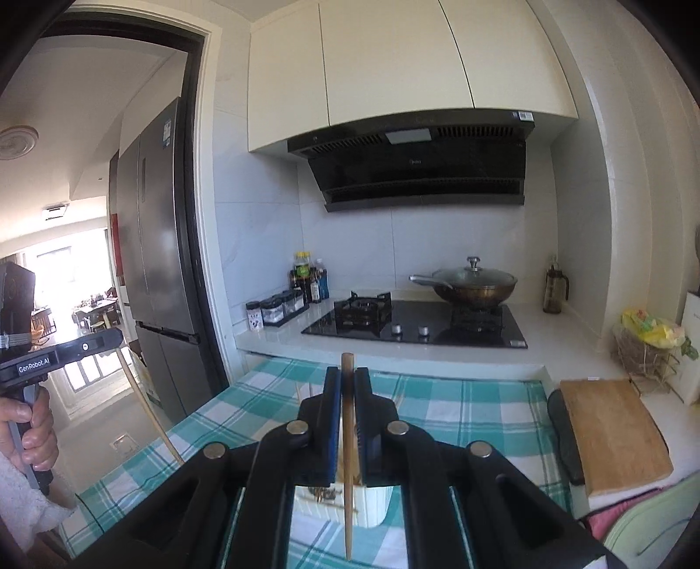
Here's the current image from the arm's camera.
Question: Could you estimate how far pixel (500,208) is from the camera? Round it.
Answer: 97 cm

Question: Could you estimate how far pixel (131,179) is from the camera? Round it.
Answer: 99 cm

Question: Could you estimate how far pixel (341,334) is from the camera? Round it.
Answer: 90 cm

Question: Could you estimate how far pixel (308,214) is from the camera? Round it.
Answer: 133 cm

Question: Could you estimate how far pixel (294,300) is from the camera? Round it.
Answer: 115 cm

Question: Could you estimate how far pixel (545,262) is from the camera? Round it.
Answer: 94 cm

